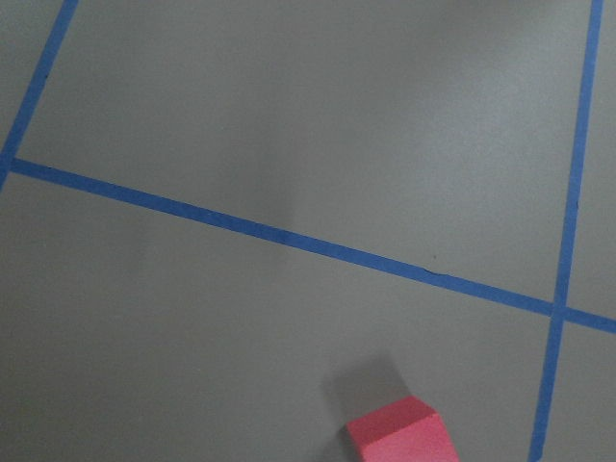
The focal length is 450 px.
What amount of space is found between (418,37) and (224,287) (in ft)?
0.79

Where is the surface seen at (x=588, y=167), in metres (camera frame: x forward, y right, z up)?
(0.343, 0.216, 0.050)

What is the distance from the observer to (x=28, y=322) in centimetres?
29.0

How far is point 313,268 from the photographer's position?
31.2 cm

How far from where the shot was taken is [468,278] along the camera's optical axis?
12.61 inches

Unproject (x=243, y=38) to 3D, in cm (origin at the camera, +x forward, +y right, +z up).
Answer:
(33.5, -4.8, 14.5)

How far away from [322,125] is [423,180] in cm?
8.5

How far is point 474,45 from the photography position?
0.35 m

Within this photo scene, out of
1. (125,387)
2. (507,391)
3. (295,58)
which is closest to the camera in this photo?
(125,387)

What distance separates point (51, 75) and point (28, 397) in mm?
219

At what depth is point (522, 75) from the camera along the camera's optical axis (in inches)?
13.79

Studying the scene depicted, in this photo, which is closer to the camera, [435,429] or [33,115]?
[435,429]

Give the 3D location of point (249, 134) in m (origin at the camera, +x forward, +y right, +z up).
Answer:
(0.323, -0.042, 0.071)

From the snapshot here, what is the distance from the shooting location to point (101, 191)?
30.7cm

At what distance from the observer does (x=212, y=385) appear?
0.29 metres

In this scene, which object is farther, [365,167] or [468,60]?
[468,60]

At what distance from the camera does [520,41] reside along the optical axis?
355mm

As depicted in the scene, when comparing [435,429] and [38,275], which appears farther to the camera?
[38,275]

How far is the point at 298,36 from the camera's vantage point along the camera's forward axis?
339 mm

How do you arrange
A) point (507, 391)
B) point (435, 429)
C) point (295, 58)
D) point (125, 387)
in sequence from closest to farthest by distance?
1. point (435, 429)
2. point (125, 387)
3. point (507, 391)
4. point (295, 58)

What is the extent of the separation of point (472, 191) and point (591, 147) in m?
0.11

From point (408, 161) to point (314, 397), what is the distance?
0.18 m

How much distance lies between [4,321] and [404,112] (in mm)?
312
